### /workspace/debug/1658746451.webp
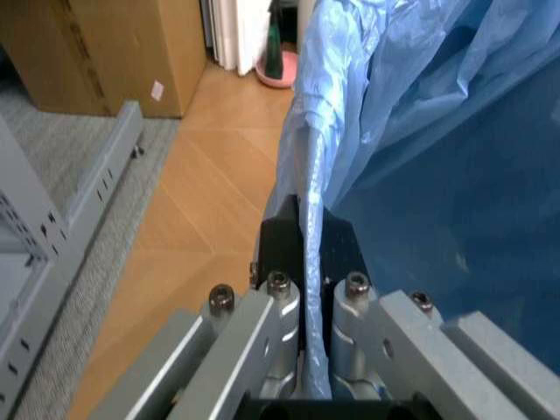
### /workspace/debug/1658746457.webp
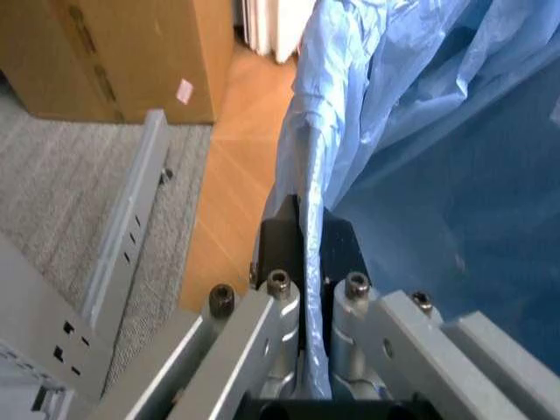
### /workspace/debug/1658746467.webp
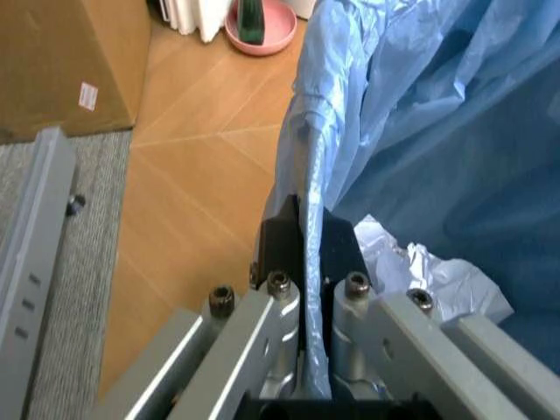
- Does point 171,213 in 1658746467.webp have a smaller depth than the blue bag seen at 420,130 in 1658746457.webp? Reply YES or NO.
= NO
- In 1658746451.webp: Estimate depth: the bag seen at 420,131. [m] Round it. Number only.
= 0.18
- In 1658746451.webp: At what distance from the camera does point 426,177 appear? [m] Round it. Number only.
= 0.21
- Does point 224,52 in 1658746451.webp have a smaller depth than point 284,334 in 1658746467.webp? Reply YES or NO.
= NO
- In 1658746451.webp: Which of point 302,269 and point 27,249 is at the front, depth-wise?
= point 302,269
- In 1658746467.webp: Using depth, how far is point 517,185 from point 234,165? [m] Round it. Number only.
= 0.50
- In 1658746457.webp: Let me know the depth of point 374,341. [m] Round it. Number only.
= 0.08
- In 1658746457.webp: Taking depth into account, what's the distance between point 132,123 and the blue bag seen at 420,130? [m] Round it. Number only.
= 0.76
